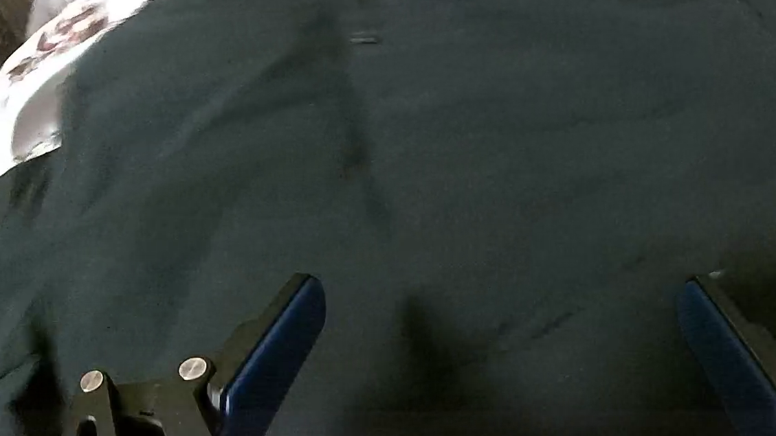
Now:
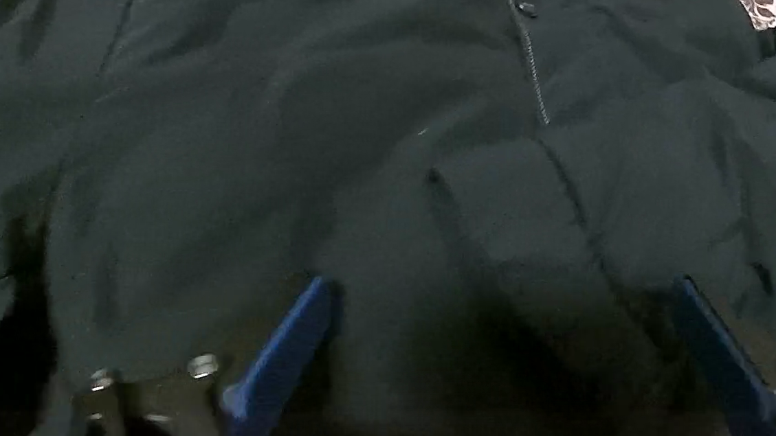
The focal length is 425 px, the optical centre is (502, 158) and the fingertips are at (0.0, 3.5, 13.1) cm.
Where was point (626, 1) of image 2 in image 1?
out of view
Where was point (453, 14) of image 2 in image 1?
[289, 79]
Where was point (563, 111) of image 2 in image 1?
[399, 131]
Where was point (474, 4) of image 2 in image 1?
[311, 61]
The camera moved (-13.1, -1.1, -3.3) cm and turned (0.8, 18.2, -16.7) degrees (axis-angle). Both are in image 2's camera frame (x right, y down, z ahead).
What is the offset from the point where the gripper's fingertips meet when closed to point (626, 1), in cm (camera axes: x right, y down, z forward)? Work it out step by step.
In image 1: out of view, so can't triangulate
Depth ≈ 26.3 cm
Right of the camera ≈ 8.3 cm
Down from the camera ≈ -10.5 cm
Offset = (right, down, depth) − fingertips = (8.3, -10.5, 26.3) − (0.0, 3.5, 13.1) = (8.3, -14.0, 13.2) cm
Between the fingers? no
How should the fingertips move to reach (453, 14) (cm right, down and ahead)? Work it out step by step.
In image 1: (289, 79)
Lens distortion: too large to triangulate
Depth ≈ 18.1 cm
Right of the camera ≈ -2.2 cm
Down from the camera ≈ -6.4 cm
Offset = (right, down, depth) − fingertips = (-2.2, -6.4, 18.1) − (0.0, 3.5, 13.1) = (-2.2, -9.9, 5.0) cm
Between the fingers? no
